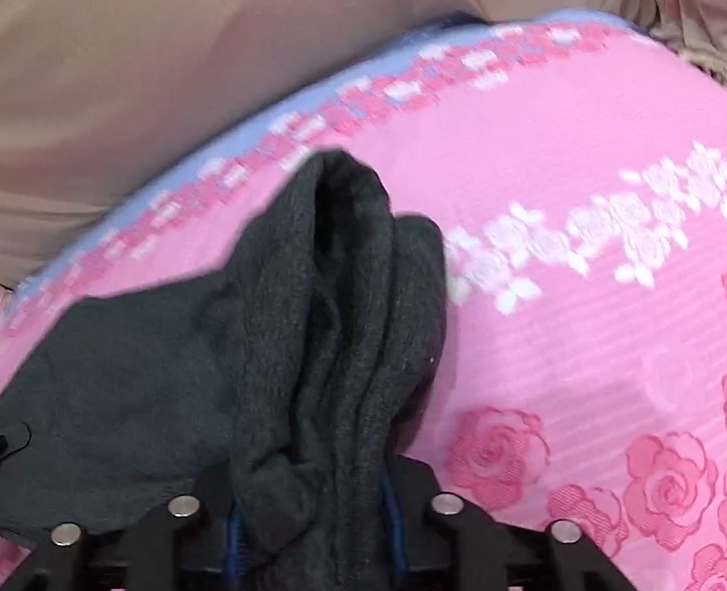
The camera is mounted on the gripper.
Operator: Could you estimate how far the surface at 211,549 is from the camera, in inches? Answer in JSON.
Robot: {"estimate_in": 2.5}
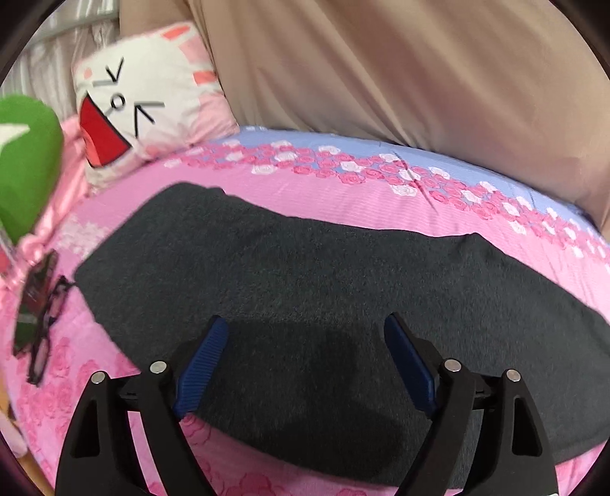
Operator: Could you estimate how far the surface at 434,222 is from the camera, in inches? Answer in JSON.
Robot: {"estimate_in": 9.1}
